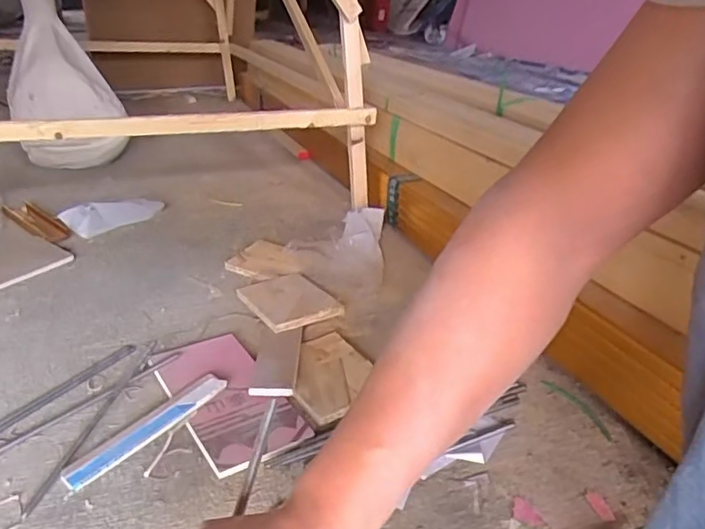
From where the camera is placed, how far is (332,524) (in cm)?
29.3

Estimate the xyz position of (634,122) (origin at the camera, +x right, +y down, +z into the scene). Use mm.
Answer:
(127, -64, 276)

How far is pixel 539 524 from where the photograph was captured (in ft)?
1.745

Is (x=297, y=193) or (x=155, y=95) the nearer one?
(x=297, y=193)

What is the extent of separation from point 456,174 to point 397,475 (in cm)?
71.0

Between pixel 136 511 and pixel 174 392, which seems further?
pixel 174 392

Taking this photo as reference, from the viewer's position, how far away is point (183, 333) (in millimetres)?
776

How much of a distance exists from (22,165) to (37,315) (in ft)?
2.684

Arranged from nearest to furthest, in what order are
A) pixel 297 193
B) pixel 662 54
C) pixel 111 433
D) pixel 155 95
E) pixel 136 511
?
pixel 662 54 → pixel 136 511 → pixel 111 433 → pixel 297 193 → pixel 155 95

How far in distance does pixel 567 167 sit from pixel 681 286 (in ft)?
1.449

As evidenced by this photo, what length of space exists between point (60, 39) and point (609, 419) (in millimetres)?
1476

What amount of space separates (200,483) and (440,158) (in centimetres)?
66.2

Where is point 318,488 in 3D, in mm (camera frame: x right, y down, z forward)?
(-20, 126, 304)

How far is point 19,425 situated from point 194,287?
0.370m

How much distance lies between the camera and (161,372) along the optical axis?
2.177 feet

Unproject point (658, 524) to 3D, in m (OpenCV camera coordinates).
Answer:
(0.144, 0.125, 0.276)

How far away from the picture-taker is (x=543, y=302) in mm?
335

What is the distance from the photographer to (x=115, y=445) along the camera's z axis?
552 mm

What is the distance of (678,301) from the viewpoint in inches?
26.20

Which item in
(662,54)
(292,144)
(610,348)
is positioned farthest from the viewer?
(292,144)

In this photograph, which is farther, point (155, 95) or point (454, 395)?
point (155, 95)

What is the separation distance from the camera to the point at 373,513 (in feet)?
0.990

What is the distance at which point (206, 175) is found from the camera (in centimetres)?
142.0
